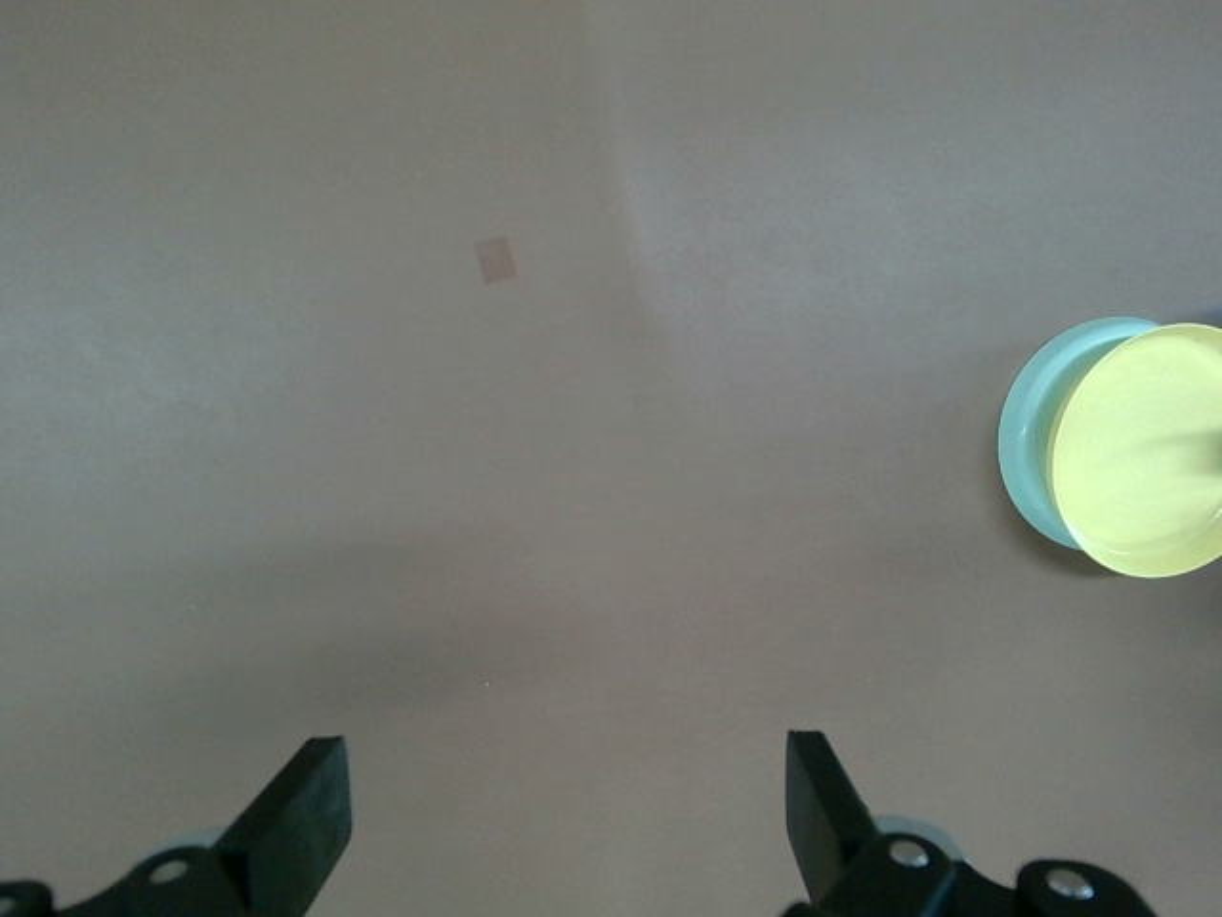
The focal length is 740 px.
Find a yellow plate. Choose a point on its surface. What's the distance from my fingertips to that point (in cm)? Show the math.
Where the fingertips would meet: pixel (570, 746), depth ≈ 16.4 cm
Yellow plate: pixel (1135, 453), depth ≈ 55.3 cm
Forward = object depth - fingertip depth = 55.3 - 16.4 = 38.9 cm
Right of the fingertips ≈ 40.1 cm
Down from the fingertips ≈ -7.2 cm
Straight-line distance = √(forward² + right² + down²) = √(38.9² + 40.1² + (-7.2)²) = 56.3 cm
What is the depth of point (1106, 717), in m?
0.594
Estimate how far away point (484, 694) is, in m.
0.570
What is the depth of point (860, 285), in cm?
54.6
